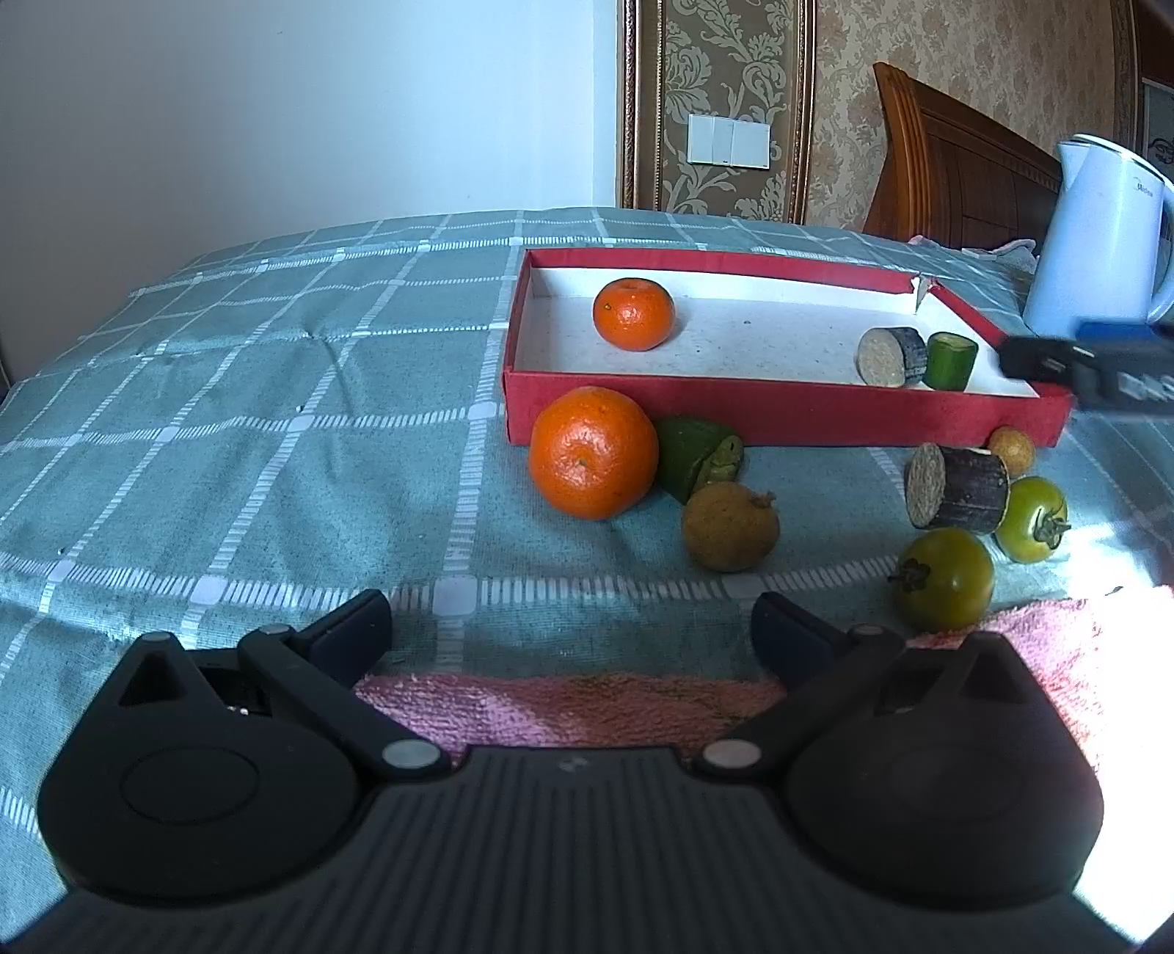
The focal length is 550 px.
Tallying items from right to left across the image, does the orange near (593, 442) get tallied before the dark green tomato near (943, 581)?
=> no
Hauling the dark green tomato near (943, 581) over to the orange near (593, 442), which side of the dark green tomato near (943, 581) is the leading side, left or right?
=> left
